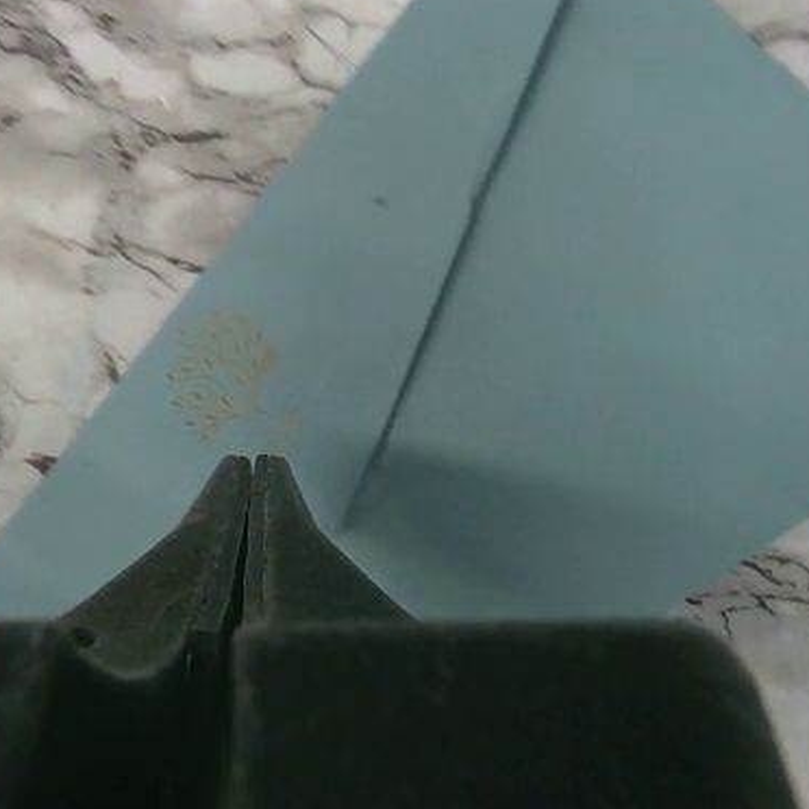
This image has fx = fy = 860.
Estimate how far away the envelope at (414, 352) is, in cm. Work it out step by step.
Actual span ≈ 11.0 cm
Endpoints: (245, 222), (710, 580)
Span in the image = √((710 − 245)² + (580 − 222)²) = 587 px
Depth = focal length × actual span / span in the image = 860 × 11.0 / 587 = 16.1 cm
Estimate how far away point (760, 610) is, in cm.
14.8
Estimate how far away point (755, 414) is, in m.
0.140
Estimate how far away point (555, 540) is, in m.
0.161
